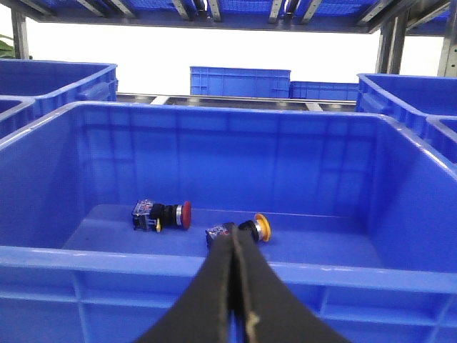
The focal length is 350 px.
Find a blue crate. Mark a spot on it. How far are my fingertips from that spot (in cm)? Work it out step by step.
Where the fingertips would meet: at (235, 259), depth ~ 11.7 cm
Blue crate: at (208, 81), depth ~ 150.6 cm
Ahead = object depth - fingertip depth = 150.6 - 11.7 = 138.9 cm
Right of the fingertips ~ -7.8 cm
Down from the fingertips ~ -38.0 cm
Distance = sqrt(ahead**2 + right**2 + down**2) = sqrt(138.9**2 + (-7.8)**2 + (-38.0)**2) = 144.2 cm
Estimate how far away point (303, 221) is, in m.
0.518
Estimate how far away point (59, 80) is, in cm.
79.9
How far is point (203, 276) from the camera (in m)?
0.086
